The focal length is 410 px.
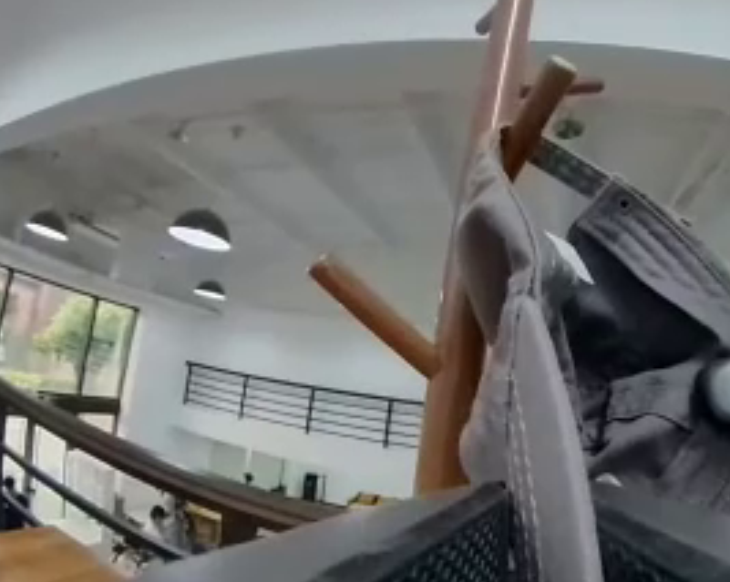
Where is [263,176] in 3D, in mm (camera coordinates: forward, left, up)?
(4473, 1087, 1175)

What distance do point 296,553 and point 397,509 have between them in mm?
26

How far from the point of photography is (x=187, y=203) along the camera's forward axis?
16.311ft

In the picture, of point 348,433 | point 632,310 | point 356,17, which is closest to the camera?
point 632,310

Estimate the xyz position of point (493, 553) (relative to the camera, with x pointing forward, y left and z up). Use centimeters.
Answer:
(9.3, -2.8, -6.8)

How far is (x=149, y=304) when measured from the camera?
6.384 metres

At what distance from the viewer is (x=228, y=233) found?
3.513m

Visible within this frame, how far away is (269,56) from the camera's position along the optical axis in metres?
1.218

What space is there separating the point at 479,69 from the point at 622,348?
1137 mm

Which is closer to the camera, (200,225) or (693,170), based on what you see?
(693,170)

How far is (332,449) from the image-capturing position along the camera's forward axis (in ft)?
21.954

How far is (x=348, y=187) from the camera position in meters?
4.499

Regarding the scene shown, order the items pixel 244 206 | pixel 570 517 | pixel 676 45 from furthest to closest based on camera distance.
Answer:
pixel 244 206 > pixel 676 45 > pixel 570 517

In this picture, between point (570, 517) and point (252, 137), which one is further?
point (252, 137)

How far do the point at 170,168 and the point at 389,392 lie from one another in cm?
418.6

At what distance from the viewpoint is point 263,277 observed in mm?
6732

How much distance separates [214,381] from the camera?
7.451 meters

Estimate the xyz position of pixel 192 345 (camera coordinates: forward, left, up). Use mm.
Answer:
(7408, 2960, -913)

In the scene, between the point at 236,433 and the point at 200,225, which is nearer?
the point at 200,225

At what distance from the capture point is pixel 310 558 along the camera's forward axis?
0.077m

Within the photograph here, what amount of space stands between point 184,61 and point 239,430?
683.3cm

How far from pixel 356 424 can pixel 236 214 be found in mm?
3558
